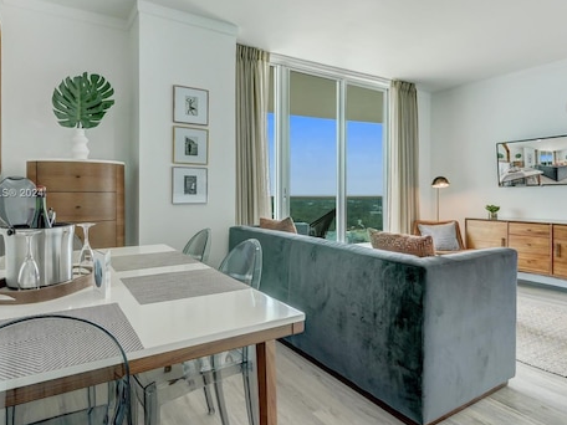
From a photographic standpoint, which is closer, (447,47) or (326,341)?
(326,341)

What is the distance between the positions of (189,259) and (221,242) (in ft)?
5.34

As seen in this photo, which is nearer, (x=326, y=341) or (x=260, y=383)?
(x=260, y=383)

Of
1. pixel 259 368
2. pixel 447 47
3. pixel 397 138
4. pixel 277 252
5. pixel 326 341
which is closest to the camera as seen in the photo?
pixel 259 368

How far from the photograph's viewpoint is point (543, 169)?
444 centimetres

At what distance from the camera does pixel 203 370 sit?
143 centimetres

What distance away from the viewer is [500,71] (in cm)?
472

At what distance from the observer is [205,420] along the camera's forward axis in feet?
6.04

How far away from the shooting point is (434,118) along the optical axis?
19.1 ft

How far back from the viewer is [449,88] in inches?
219

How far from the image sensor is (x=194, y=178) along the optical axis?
332cm

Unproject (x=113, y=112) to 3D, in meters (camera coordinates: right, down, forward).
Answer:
(-1.58, -0.94, 3.33)

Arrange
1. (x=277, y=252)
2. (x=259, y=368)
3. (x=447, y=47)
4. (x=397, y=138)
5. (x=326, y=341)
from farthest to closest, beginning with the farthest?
(x=397, y=138), (x=447, y=47), (x=277, y=252), (x=326, y=341), (x=259, y=368)

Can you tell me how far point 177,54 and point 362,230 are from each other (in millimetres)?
3361

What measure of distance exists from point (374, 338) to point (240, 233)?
170 cm

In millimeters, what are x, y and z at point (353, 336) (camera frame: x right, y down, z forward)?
(388, 678, 2043)

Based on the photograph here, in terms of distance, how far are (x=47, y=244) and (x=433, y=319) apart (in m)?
1.60

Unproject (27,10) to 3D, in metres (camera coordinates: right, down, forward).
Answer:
(-2.13, -1.69, 2.92)

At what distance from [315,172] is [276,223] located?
1.64 metres

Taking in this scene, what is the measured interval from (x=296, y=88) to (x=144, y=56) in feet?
6.63

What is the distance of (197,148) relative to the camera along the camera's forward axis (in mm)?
3323

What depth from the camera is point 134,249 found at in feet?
7.32

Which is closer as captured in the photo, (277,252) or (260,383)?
(260,383)
